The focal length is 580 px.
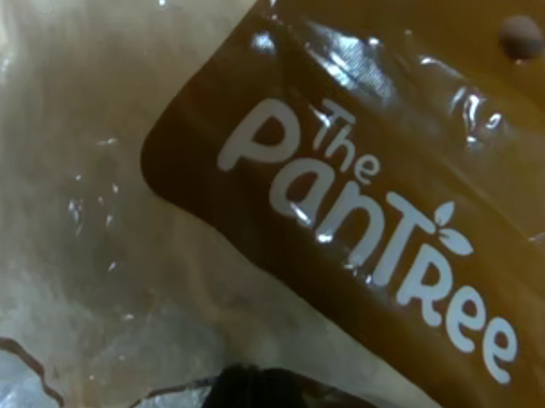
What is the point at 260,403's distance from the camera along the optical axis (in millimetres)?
82

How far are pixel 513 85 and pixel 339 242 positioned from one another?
44mm

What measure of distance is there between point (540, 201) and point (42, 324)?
9.4cm

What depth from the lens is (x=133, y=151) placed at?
0.346ft

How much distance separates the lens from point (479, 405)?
0.342ft

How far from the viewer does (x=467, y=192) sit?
10.5 centimetres

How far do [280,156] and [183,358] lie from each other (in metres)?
0.04

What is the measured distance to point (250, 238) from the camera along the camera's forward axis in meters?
0.10

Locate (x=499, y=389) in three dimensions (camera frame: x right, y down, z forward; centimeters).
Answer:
(4.0, 3.3, 10.4)

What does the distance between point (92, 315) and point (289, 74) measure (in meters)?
0.06

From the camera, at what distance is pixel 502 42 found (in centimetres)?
10.7

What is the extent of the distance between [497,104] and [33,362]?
0.320 feet

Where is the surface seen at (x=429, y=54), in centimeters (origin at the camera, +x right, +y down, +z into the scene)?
(2.8, -2.7, 10.5)

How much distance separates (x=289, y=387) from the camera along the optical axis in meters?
0.09

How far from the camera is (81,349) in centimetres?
10.7

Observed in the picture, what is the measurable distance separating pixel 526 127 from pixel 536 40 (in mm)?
17

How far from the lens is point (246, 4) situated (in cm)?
10.6

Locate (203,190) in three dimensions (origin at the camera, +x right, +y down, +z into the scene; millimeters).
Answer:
(-12, -2, 105)
